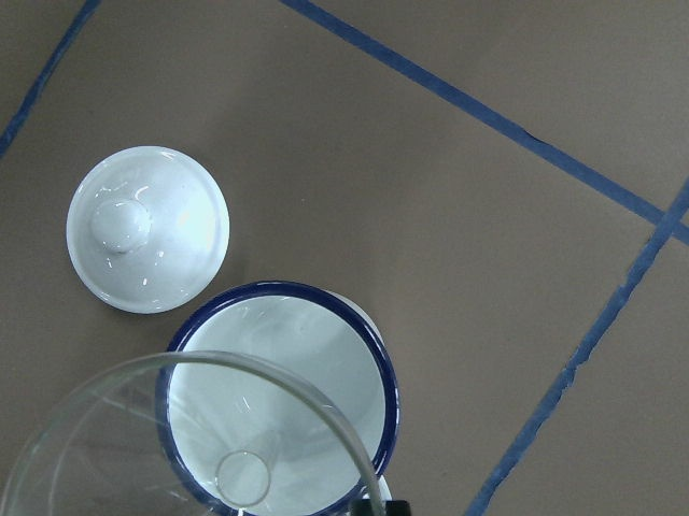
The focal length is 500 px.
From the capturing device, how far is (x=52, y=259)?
0.343 meters

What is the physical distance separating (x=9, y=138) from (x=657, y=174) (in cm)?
42.9

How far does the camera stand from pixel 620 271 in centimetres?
30.4

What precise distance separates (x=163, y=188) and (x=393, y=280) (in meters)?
0.156

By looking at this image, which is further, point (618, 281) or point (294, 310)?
point (618, 281)

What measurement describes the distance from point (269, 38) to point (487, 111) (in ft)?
0.492

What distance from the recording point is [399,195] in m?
0.319

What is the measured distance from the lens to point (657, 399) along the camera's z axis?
30.1 centimetres

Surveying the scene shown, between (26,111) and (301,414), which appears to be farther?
(26,111)

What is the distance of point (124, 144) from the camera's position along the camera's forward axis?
0.339m

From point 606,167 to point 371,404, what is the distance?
0.688ft

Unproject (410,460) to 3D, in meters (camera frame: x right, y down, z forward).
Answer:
(0.042, 0.127, 0.315)

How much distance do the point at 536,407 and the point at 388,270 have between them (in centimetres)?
12.4

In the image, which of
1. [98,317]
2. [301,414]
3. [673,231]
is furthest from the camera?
[98,317]

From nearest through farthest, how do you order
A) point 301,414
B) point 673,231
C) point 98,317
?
point 301,414, point 673,231, point 98,317

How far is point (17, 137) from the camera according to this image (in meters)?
0.348

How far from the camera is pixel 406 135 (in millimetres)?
319

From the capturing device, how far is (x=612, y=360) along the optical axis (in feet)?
0.996

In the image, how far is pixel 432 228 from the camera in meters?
0.316

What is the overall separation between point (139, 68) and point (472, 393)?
308 mm

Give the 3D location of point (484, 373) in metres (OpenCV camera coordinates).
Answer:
(0.087, 0.071, 0.311)

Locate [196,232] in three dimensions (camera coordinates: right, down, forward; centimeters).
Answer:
(-9.2, -1.7, 31.2)

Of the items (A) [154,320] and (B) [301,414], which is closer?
(B) [301,414]
